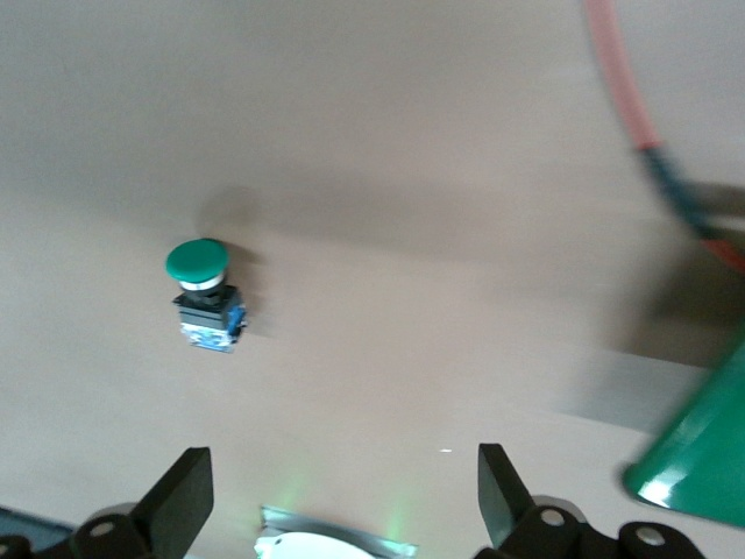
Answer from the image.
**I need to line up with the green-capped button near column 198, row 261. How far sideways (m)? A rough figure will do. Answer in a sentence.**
The left/right gap between the gripper fingers and the green-capped button near column 198, row 261 measures 0.10 m to the left.

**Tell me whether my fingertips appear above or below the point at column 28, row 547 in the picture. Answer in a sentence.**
The fingertips appear above the point at column 28, row 547 in the picture.

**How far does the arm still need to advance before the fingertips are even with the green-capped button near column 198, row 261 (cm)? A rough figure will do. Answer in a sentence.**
For the fingertips to be even with the green-capped button near column 198, row 261, the arm must advance 13 cm.

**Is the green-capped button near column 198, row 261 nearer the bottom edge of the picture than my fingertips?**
No.

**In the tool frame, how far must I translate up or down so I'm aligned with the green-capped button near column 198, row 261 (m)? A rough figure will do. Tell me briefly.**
You'd move 0.07 m up.

